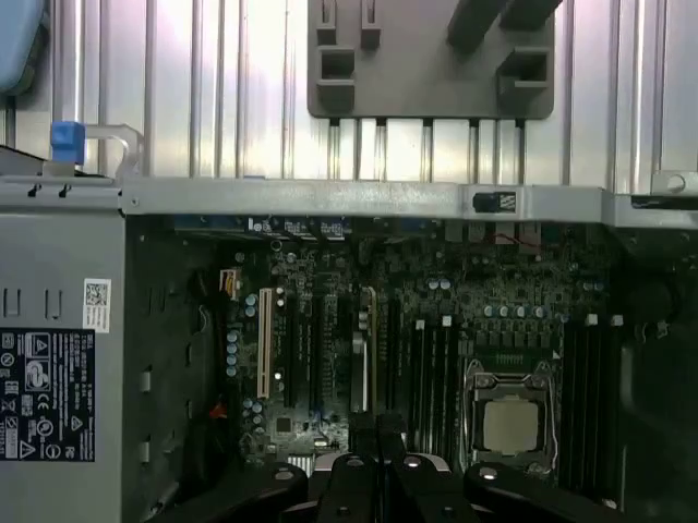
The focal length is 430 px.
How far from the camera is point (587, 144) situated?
0.37 m

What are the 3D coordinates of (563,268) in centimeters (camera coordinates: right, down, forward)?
(17.6, 0.1, 35.0)

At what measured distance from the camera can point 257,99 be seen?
367 mm

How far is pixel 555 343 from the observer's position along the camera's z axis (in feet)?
1.15

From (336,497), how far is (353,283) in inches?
10.04

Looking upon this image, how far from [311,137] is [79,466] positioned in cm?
28.1

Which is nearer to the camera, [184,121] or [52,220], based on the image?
[52,220]

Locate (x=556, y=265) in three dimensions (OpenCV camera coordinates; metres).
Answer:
(0.170, -0.002, 0.350)

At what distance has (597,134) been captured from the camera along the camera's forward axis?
0.37 metres

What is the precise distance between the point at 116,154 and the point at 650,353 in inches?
17.98

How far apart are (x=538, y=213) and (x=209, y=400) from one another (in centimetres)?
26.2

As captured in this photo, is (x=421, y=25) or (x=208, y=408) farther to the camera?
(x=421, y=25)

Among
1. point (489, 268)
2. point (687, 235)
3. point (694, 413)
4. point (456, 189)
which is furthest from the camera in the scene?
point (489, 268)

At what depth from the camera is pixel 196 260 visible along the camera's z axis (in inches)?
11.84

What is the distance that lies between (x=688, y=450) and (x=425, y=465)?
0.883 feet

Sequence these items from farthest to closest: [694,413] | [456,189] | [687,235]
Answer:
[694,413]
[687,235]
[456,189]

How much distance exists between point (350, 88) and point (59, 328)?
25.0 centimetres

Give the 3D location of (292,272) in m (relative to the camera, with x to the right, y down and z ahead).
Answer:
(-0.044, 0.004, 0.350)

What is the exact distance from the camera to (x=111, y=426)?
0.20 metres

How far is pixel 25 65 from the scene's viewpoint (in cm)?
34.2

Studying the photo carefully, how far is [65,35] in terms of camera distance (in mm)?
365

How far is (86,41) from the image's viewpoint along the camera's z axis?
0.36m

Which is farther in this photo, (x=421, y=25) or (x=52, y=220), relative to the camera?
(x=421, y=25)
